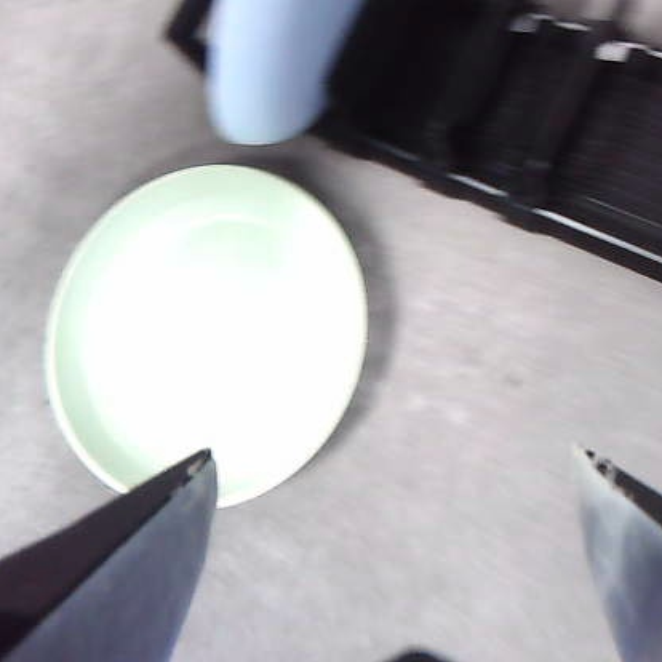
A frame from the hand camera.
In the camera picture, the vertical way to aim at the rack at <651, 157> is up.
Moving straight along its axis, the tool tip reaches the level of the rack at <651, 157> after 27 centimeters.
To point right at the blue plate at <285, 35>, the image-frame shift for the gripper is up.
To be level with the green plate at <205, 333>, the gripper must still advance 29 centimeters.
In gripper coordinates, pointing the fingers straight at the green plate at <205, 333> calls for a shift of 12 centimeters to the left and 9 centimeters down.
